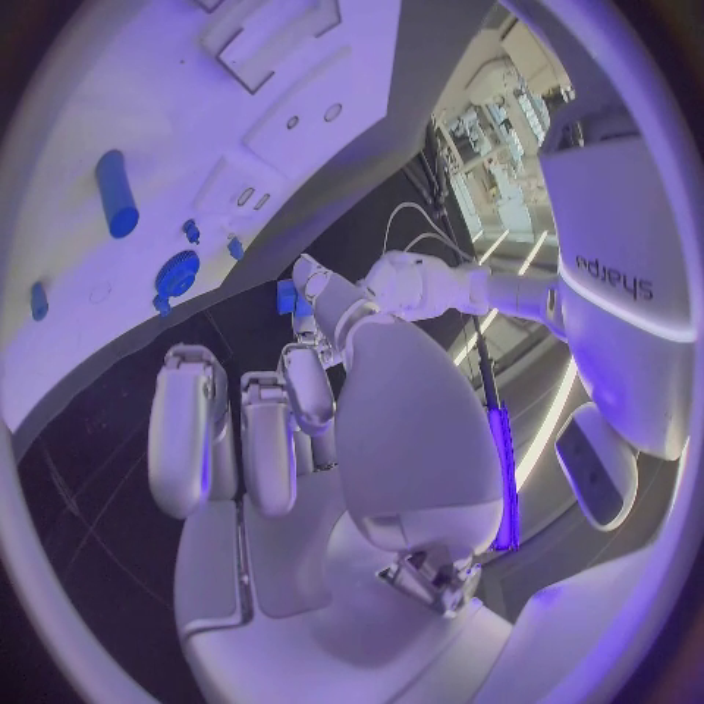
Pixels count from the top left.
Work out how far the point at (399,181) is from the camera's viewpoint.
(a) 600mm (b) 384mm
(a)
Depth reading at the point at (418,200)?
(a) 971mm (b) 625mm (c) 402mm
(b)
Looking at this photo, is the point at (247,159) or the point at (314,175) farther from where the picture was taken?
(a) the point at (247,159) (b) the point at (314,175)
(b)
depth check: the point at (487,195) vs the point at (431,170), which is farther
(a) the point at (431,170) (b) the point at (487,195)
(b)
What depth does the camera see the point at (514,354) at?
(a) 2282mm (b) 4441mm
(a)
